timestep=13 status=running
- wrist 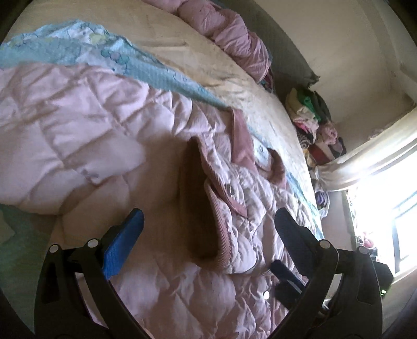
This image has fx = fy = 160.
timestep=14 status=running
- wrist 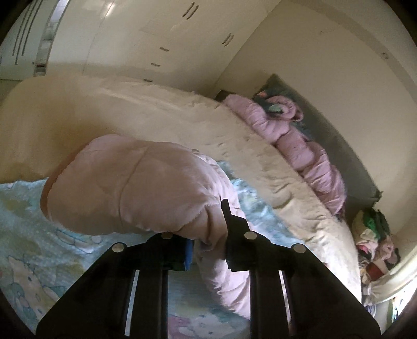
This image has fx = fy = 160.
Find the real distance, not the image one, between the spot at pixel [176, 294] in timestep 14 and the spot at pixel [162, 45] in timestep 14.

Around 188.1 centimeters

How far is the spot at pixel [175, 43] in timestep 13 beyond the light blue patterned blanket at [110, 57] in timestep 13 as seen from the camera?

Around 25.2 centimeters

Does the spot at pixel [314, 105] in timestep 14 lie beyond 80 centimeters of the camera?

Yes

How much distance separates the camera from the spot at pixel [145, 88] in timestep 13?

Around 17.4 centimeters

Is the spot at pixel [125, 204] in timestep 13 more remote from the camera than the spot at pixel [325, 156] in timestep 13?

No

